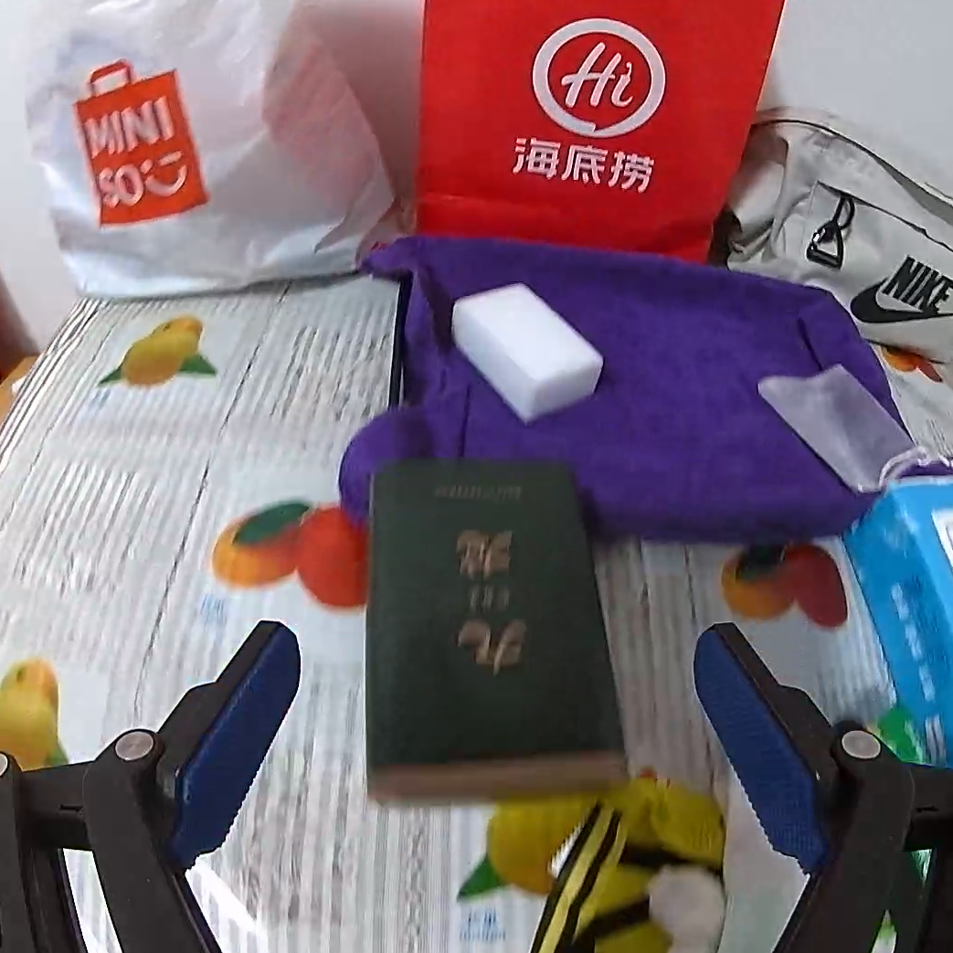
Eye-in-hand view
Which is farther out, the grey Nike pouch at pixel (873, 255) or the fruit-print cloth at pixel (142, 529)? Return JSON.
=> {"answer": "grey Nike pouch"}
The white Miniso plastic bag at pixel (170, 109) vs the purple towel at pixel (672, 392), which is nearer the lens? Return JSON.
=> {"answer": "white Miniso plastic bag"}
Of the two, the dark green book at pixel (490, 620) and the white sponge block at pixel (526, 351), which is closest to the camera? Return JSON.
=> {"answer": "dark green book"}
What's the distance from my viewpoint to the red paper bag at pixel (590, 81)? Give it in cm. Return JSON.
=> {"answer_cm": 29.0}
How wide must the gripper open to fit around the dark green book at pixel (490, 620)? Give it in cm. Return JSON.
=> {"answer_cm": 7.7}
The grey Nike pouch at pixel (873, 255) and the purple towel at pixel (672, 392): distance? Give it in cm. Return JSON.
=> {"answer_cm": 24.0}
